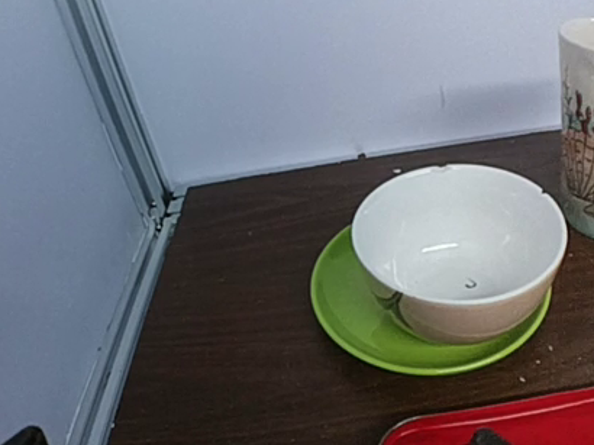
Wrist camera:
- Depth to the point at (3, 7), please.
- 288 mm
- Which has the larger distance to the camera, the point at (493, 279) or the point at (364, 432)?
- the point at (493, 279)
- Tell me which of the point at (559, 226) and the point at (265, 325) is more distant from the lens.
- the point at (265, 325)
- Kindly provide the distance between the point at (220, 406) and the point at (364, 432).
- 84 mm
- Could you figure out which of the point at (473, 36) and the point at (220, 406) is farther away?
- the point at (473, 36)
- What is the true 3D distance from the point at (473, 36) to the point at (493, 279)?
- 257 mm
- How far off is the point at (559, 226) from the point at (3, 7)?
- 391 mm
